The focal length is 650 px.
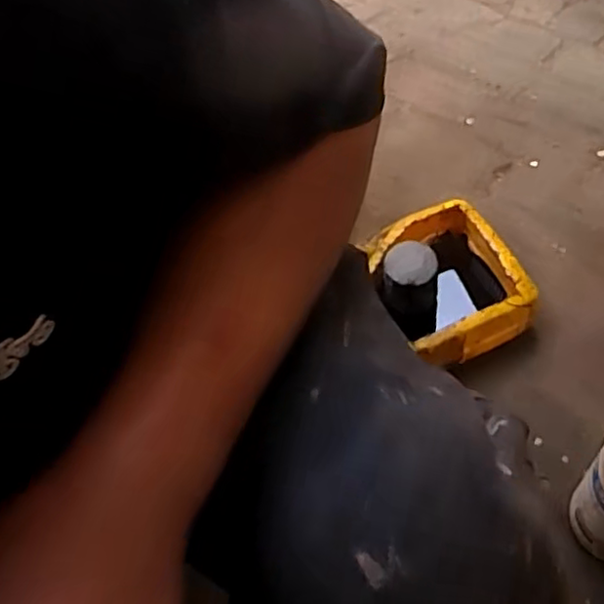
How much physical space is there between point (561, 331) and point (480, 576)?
0.688m

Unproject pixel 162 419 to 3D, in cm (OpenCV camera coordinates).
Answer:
(-5.2, 4.4, 27.1)

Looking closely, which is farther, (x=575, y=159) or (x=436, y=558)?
(x=575, y=159)

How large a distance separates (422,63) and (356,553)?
1.157 m

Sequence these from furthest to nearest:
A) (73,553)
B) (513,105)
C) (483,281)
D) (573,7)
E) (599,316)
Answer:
(573,7), (513,105), (483,281), (599,316), (73,553)

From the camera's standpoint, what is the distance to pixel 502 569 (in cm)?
26.5

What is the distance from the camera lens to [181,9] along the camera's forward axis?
0.209 meters

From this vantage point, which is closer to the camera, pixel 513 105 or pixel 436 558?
pixel 436 558

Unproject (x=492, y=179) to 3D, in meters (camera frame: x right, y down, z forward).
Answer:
(0.324, -0.209, 1.043)

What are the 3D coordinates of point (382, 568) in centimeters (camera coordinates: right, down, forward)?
(3.3, 10.1, 25.9)

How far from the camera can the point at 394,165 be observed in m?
1.086

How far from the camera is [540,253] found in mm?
949

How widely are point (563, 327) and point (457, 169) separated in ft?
1.119

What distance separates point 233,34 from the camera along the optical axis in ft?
0.781

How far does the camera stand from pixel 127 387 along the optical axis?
26.8 centimetres

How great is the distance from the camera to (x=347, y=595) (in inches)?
10.50

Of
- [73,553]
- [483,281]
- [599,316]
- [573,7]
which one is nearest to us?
[73,553]

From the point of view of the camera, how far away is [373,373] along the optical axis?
1.031 ft

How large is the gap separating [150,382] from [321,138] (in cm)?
13.2

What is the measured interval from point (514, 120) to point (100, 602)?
1.056m

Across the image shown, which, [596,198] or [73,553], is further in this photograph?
[596,198]

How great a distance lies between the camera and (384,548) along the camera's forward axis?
0.849 ft

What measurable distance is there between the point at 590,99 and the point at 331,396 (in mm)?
1038
